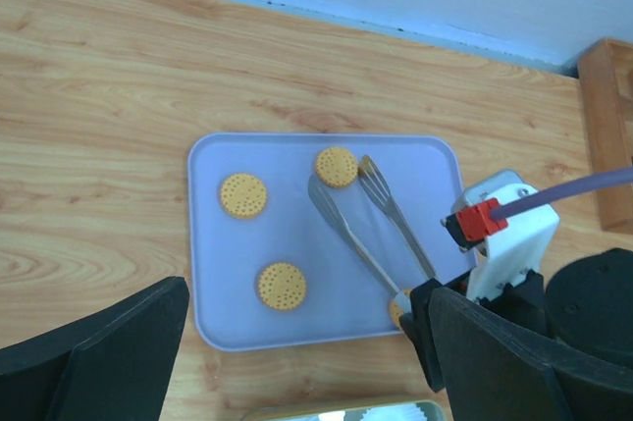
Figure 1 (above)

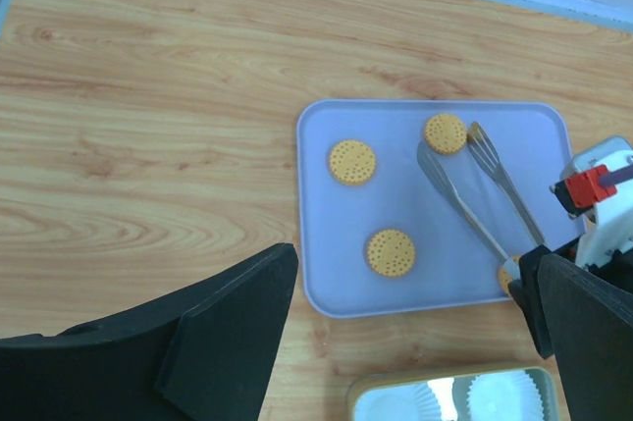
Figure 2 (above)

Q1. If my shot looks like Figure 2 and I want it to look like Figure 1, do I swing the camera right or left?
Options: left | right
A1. right

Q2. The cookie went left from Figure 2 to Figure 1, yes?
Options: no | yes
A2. yes

